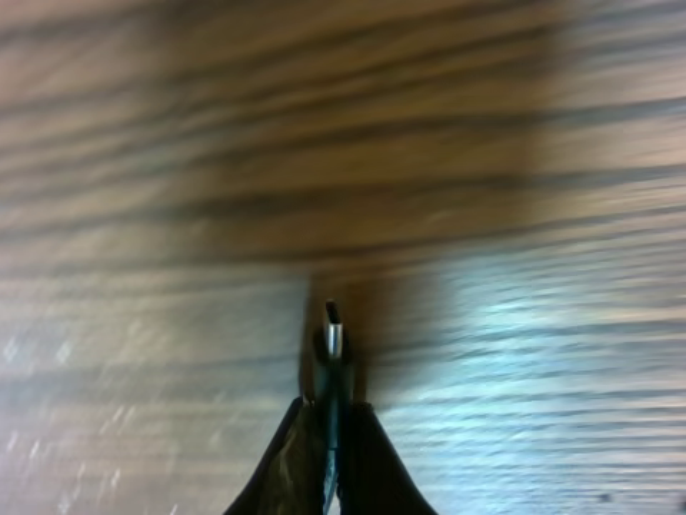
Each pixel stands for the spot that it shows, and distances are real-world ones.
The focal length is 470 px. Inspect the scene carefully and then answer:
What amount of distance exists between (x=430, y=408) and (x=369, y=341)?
0.84 inches

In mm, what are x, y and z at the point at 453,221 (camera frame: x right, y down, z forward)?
(18, -6, 76)

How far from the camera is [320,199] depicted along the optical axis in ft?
0.25

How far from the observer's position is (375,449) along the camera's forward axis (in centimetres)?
7.1

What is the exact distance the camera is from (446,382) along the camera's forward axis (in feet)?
0.31

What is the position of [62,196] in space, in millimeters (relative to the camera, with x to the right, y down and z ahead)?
(-50, -11, 82)

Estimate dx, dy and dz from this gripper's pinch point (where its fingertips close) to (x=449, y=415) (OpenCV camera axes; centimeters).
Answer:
(2.2, -0.1, 0.2)

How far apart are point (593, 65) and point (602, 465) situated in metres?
0.08

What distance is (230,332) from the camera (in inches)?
3.66

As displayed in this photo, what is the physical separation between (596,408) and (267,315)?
6.8cm

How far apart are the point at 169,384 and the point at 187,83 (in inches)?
2.55

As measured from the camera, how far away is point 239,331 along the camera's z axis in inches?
3.65

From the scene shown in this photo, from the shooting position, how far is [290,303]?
3.47 inches

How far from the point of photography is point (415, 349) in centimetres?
9.0

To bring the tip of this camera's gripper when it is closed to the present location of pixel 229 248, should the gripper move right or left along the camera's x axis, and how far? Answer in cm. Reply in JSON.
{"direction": "left", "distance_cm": 2.1}

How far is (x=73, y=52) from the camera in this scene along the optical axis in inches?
2.76

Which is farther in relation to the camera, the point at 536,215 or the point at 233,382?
the point at 233,382

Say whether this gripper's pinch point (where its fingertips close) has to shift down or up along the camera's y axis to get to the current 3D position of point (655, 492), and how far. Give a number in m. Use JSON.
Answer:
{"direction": "down", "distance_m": 0.018}

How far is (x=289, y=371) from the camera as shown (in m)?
0.10

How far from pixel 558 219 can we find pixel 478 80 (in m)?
0.03

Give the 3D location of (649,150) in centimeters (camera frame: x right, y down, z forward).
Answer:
(4.5, -1.6, 6.8)

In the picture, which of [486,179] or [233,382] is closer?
[486,179]

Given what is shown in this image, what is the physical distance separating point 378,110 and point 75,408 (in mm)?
99

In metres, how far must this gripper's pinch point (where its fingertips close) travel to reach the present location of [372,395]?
0.008
